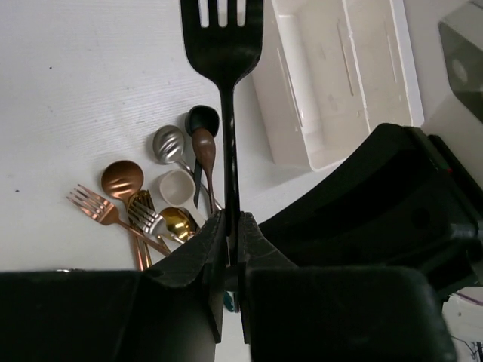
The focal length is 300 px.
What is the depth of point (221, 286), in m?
0.11
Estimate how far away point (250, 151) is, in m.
0.46
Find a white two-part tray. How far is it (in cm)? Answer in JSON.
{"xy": [336, 64], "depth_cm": 47.6}
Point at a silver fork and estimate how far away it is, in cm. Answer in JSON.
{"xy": [146, 219], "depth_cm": 36.2}
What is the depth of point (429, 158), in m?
0.12
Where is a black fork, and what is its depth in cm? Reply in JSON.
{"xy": [223, 54], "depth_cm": 10.1}
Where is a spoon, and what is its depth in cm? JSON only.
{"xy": [201, 139], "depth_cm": 38.4}
